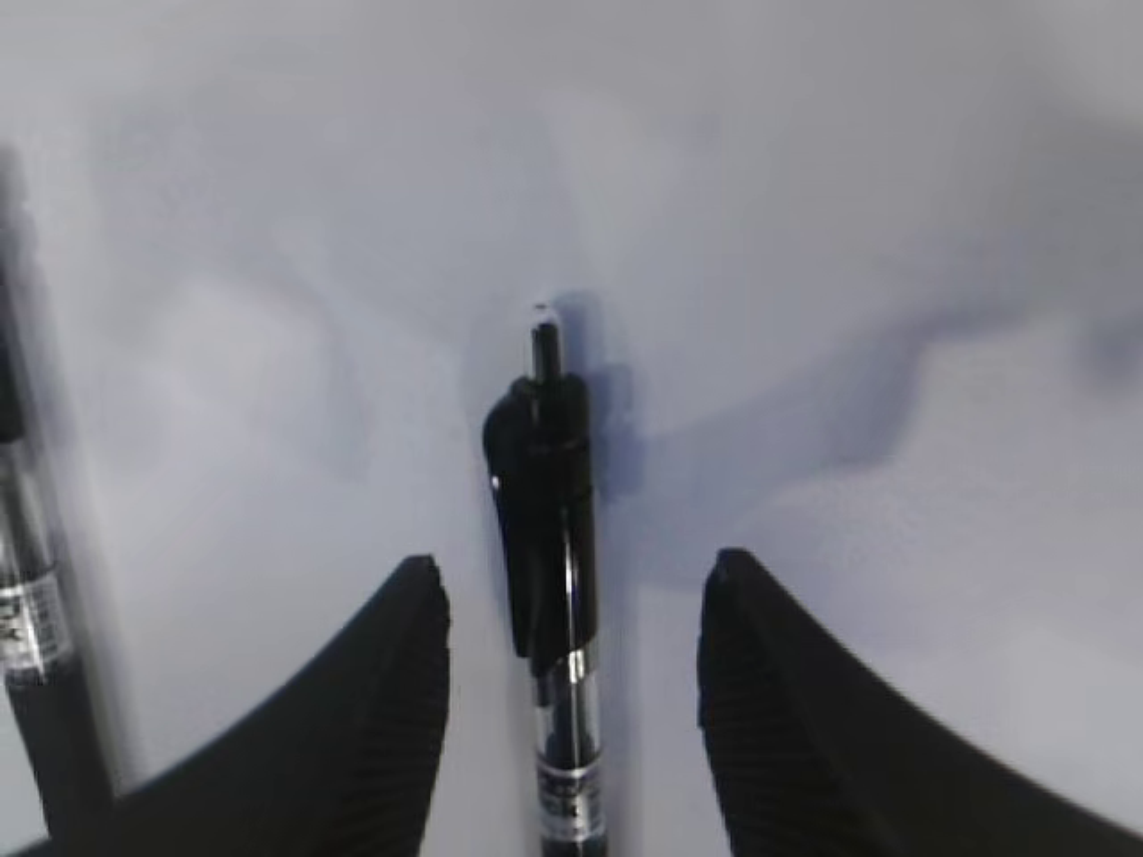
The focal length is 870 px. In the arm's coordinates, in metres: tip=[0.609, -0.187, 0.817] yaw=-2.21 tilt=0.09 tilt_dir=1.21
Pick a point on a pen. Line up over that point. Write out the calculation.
Pen: at (538, 450)
Going straight down, the gripper lands at: (570, 531)
Offset right in the image ~ -0.005 m
Offset up in the image ~ 0.013 m
Image right, in the arm's axes = (cos(yaw), sin(yaw)) = (cos(-2.21), sin(-2.21)) = (-0.597, -0.803)
Image up, in the arm's axes = (-sin(yaw), cos(yaw)) = (0.803, -0.597)
Move = offset right * image right + offset up * image up = -0.005 * (-0.597, -0.803) + 0.013 * (0.803, -0.597) = (0.013, -0.004) m
Target = tip + move = (0.609, -0.187) + (0.013, -0.004) = (0.622, -0.191) m
Length of the move = sqrt(0.013**2 + (-0.004)**2) = 0.014 m
Lined up already (within 0.02 m)? 0.014 < 0.02, so yes
